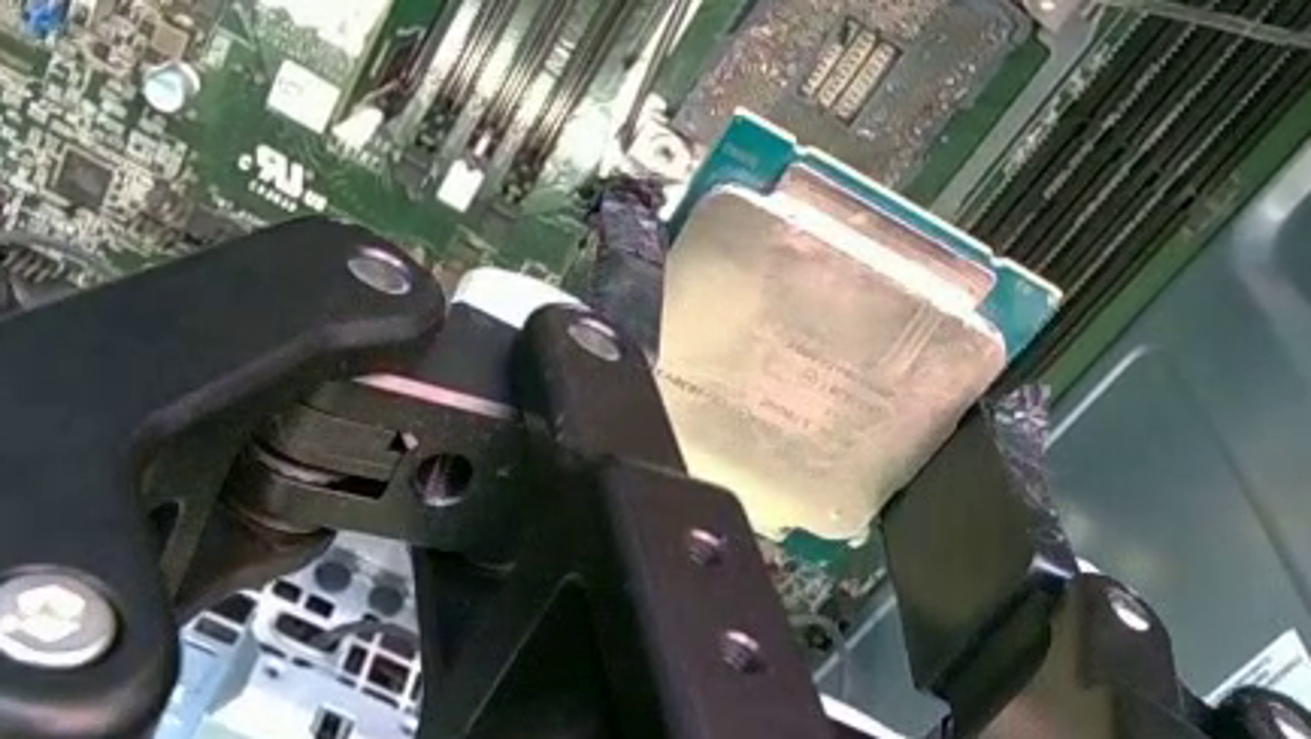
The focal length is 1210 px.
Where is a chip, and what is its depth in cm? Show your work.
Pixel: (831, 349)
Edge pixels: (666, 264), (949, 434)
Size in the image = √((949 - 666)² + (434 - 264)²) = 330 px
Physical size ≈ 4.2 cm
Depth = focal length × physical size / size in the image = 1210 × 4.2 / 330 = 15.4 cm
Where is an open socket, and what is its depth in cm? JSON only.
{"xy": [879, 22], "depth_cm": 24.2}
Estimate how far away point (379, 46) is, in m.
0.22
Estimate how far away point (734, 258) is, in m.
0.14
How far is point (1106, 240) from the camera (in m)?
0.27
